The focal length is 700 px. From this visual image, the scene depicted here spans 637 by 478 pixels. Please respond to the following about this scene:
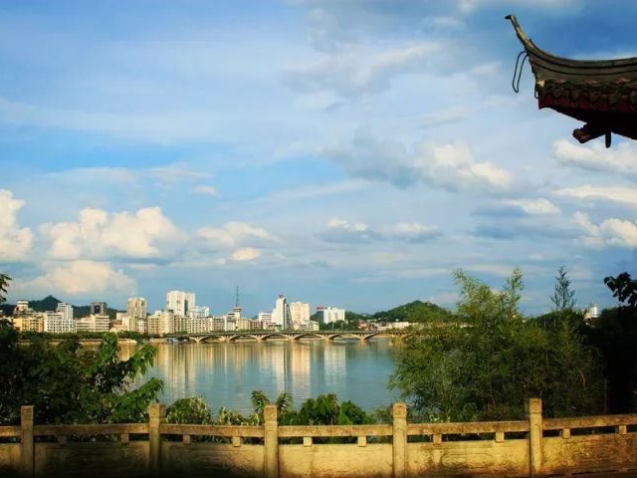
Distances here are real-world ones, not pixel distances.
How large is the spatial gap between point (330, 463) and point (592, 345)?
1036 centimetres

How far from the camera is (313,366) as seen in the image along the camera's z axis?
6962 centimetres

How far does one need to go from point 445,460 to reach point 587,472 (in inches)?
91.4

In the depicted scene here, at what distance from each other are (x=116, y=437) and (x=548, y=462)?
7.69m

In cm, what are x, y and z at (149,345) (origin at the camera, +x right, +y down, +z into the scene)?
(-334, 210, 1390)

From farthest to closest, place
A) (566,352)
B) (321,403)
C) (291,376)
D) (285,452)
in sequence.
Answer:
(291,376)
(566,352)
(321,403)
(285,452)

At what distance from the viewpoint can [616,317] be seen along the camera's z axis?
21.3m

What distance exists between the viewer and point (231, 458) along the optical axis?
11.3 m

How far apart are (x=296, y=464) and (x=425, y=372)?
804 centimetres

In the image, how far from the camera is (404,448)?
11.2m

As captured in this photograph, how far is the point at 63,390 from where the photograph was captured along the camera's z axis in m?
13.4

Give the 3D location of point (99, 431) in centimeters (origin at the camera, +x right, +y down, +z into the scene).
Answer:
(-357, 314, 1143)

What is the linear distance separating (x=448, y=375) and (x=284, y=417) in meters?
6.42

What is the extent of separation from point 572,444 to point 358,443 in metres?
3.46

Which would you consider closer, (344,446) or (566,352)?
(344,446)

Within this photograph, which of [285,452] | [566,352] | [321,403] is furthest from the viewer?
[566,352]

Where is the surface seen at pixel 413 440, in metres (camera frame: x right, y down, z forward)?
(1.65, 3.49, 12.24)

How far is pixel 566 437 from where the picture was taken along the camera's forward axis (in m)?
11.4

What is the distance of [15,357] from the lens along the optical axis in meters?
13.5

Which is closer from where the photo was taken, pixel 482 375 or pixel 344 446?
pixel 344 446

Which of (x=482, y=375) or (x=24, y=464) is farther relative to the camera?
(x=482, y=375)

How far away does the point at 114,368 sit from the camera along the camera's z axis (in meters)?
14.3

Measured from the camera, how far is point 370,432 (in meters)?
11.2
